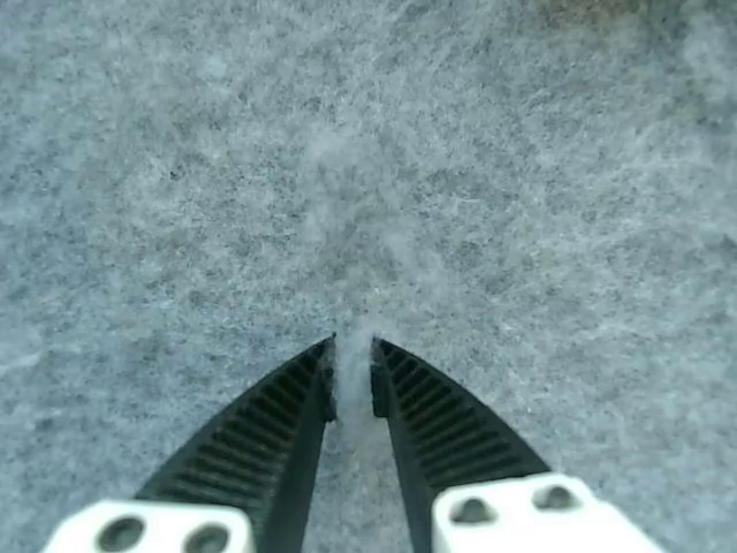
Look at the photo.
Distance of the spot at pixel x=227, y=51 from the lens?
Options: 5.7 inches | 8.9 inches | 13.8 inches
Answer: 5.7 inches
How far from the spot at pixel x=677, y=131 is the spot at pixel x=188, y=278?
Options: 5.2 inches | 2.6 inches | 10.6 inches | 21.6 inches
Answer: 5.2 inches
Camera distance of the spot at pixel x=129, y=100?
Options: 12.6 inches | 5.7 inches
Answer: 5.7 inches
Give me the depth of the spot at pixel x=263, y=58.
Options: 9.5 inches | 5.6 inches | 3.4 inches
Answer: 5.6 inches
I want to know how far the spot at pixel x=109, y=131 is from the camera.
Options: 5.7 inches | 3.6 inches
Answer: 5.7 inches
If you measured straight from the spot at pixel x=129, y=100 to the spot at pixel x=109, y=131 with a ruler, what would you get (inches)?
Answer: 0.4 inches
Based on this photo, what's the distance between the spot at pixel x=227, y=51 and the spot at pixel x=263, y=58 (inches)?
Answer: 0.4 inches
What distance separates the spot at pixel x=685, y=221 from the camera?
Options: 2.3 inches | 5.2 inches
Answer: 5.2 inches
